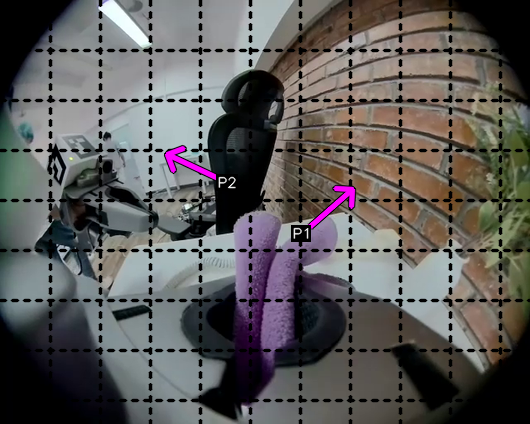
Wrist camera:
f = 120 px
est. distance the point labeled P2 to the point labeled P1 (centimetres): 331
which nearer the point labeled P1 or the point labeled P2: point labeled P1
